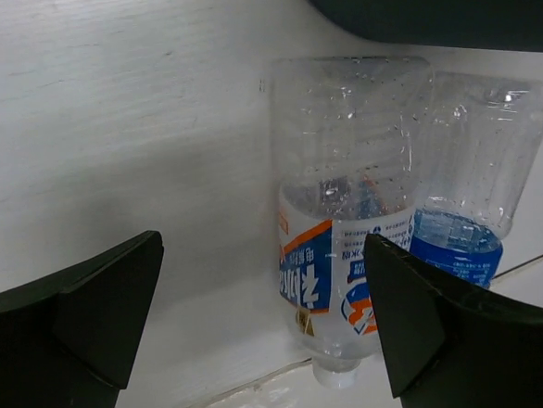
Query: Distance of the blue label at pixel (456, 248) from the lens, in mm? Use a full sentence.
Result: In camera coordinates, the blue label at pixel (456, 248) has a depth of 212 mm.
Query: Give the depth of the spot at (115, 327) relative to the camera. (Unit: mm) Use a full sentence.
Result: The distance between the lens and the spot at (115, 327) is 110 mm.
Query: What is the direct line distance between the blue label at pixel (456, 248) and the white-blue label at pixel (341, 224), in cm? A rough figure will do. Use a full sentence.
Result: The Euclidean distance from the blue label at pixel (456, 248) to the white-blue label at pixel (341, 224) measures 9 cm.
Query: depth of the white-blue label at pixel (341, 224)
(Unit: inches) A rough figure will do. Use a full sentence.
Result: From the lens, the white-blue label at pixel (341, 224) is about 7 in away.
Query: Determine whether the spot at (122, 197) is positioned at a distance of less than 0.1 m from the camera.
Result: No.
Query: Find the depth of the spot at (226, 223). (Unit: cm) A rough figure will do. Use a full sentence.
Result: The depth of the spot at (226, 223) is 21 cm.
